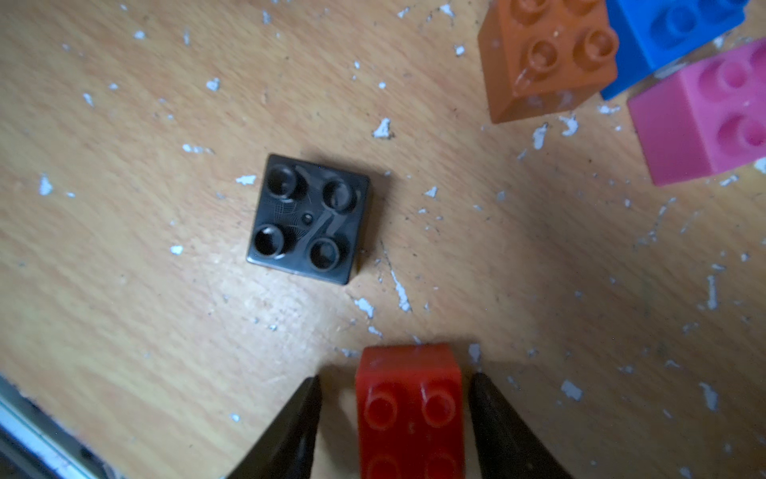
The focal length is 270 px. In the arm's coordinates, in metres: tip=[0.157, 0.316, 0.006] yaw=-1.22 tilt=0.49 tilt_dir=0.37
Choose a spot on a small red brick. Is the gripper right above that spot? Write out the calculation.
Small red brick: pixel (408, 415)
Spot straight below the gripper: (388, 390)
Offset right in the image ≈ 0.006 m
Offset up in the image ≈ 0.001 m
Image right, in the arm's axes = (cos(yaw), sin(yaw)) = (cos(-1.22), sin(-1.22)) = (0.344, -0.939)
Image up, in the arm's axes = (-sin(yaw), cos(yaw)) = (0.939, 0.344)
Move = offset right * image right + offset up * image up = 0.006 * (0.344, -0.939) + 0.001 * (0.939, 0.344) = (0.003, -0.005) m
New position = tip + move = (0.157, 0.316) + (0.003, -0.005) = (0.160, 0.311) m
Length of the move = sqrt(0.003^2 + (-0.005)^2) = 0.006 m
Lined up (within 0.02 m)? 0.006 < 0.02, so yes
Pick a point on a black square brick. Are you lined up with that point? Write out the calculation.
Black square brick: pixel (309, 219)
Spot straight below the gripper: (388, 390)
Offset right in the image ≈ -0.024 m
Offset up in the image ≈ 0.054 m
Image right, in the arm's axes = (cos(yaw), sin(yaw)) = (cos(-1.22), sin(-1.22)) = (0.344, -0.939)
Image up, in the arm's axes = (-sin(yaw), cos(yaw)) = (0.939, 0.344)
Move = offset right * image right + offset up * image up = -0.024 * (0.344, -0.939) + 0.054 * (0.939, 0.344) = (0.042, 0.041) m
New position = tip + move = (0.157, 0.316) + (0.042, 0.041) = (0.199, 0.357) m
Length of the move = sqrt(0.042^2 + 0.041^2) = 0.059 m
Lined up (within 0.02 m)? 0.059 >= 0.02, so no
